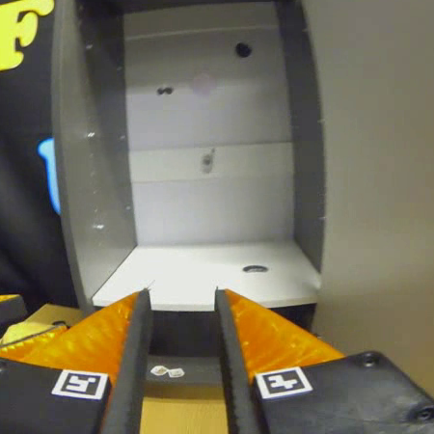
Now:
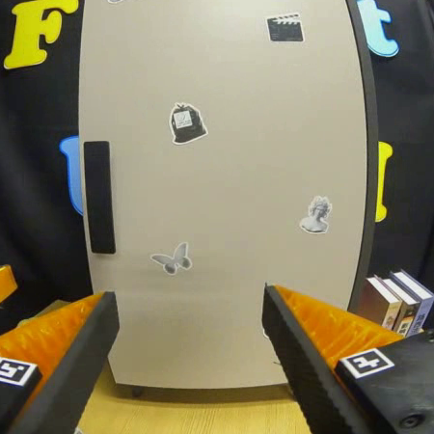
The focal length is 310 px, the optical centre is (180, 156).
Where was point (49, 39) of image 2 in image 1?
[24, 41]
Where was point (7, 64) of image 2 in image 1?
out of view
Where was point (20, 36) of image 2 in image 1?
out of view
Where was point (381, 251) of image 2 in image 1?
hidden
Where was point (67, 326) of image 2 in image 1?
on the gripper
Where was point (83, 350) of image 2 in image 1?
on the gripper
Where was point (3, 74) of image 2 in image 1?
out of view
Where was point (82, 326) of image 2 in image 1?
on the gripper
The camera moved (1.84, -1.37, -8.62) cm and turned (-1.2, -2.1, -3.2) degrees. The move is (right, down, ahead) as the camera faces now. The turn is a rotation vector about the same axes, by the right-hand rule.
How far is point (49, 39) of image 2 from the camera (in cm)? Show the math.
Match in image 1: (24, 41)
Lens distortion: too large to triangulate
Depth ≈ 86.0 cm
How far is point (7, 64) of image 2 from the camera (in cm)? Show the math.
Match in image 1: out of view, so can't triangulate
Depth ≈ 89.5 cm
